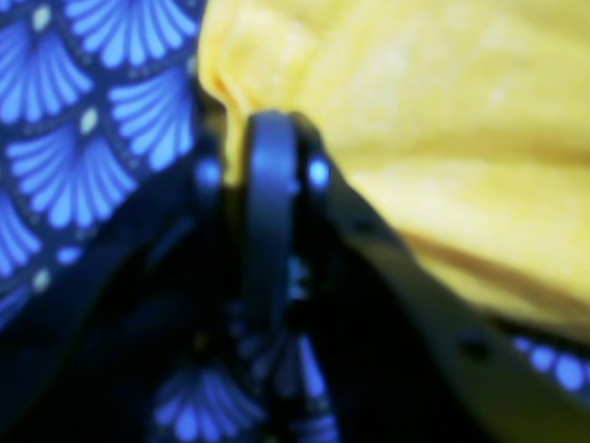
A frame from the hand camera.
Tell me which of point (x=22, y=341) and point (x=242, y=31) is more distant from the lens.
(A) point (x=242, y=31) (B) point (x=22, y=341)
(A) point (x=242, y=31)
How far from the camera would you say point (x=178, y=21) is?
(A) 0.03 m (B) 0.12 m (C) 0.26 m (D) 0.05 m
(B) 0.12 m
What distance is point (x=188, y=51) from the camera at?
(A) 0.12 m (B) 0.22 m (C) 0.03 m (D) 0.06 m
(A) 0.12 m
